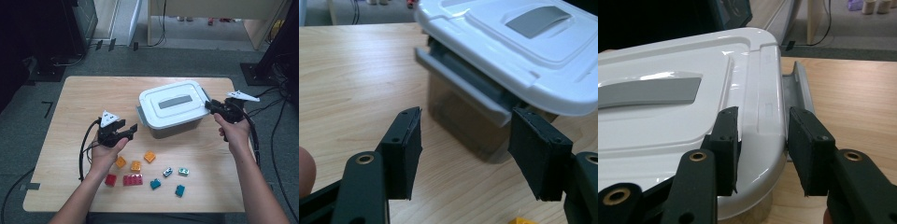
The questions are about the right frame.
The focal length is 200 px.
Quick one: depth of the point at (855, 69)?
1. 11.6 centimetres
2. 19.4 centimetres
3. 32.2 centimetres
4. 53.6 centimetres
3. 32.2 centimetres

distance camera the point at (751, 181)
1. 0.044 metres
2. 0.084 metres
2. 0.084 metres

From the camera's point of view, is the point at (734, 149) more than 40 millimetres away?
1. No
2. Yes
2. Yes

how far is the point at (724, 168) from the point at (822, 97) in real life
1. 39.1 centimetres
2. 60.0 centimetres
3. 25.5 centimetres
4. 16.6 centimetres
3. 25.5 centimetres

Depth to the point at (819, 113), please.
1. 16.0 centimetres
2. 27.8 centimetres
2. 27.8 centimetres

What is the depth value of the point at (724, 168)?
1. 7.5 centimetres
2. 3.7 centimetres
1. 7.5 centimetres

